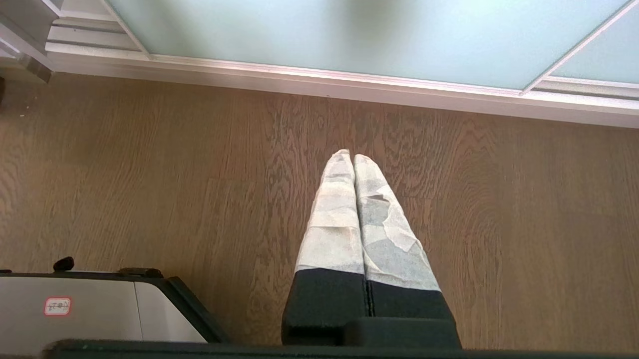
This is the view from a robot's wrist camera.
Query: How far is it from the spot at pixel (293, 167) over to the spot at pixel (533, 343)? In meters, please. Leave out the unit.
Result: 0.632
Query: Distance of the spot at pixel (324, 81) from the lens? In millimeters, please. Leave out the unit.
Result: 721
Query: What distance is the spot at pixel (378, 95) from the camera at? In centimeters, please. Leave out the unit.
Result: 74.8
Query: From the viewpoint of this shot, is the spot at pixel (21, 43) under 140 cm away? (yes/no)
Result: yes
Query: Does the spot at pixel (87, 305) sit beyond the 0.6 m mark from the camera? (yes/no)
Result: no
